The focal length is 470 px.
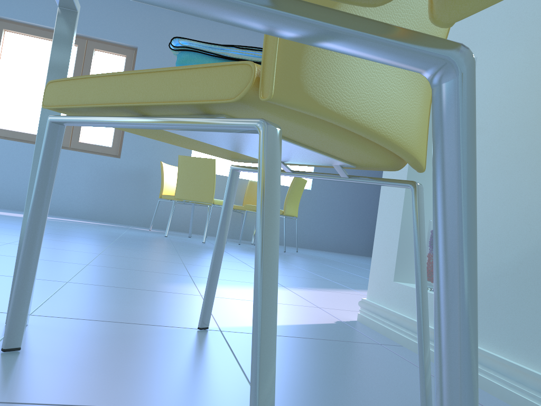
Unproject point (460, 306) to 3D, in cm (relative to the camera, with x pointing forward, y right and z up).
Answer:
(21, 8, -5)

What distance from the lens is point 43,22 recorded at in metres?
4.98

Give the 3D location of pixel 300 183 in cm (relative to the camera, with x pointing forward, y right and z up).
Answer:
(433, 28, 18)

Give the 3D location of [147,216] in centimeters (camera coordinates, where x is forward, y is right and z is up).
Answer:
(522, -137, -15)

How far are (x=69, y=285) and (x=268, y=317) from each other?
3.15 feet

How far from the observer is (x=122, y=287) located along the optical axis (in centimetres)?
126

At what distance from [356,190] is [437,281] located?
5.70 m

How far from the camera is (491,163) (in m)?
0.87

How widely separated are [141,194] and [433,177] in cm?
520

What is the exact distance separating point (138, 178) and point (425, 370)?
4.89 m

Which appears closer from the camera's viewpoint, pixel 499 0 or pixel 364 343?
pixel 499 0

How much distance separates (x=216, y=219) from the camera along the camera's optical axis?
5.40m

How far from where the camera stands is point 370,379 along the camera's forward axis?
2.47 feet

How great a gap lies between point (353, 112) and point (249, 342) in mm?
547

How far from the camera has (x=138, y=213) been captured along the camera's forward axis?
5.19 metres

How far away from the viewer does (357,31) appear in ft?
0.64

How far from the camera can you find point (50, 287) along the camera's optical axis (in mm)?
1124

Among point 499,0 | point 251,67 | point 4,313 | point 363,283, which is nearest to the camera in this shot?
point 499,0

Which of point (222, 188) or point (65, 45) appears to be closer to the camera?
point (65, 45)

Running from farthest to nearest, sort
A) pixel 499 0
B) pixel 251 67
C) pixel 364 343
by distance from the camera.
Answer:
1. pixel 364 343
2. pixel 251 67
3. pixel 499 0

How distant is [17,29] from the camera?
496 centimetres

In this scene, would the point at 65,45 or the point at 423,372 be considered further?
the point at 65,45

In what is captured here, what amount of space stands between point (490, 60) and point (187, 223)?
465 cm
